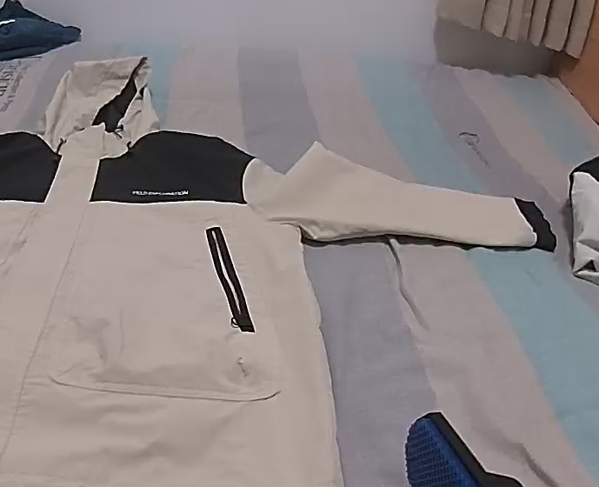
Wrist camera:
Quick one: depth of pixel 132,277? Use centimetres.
about 55.7 centimetres
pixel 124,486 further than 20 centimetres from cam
yes
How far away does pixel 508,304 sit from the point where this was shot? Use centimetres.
about 63.0 centimetres
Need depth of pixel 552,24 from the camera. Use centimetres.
about 130.6 centimetres
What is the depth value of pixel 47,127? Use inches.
about 32.4 inches
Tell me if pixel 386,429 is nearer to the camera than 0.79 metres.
yes
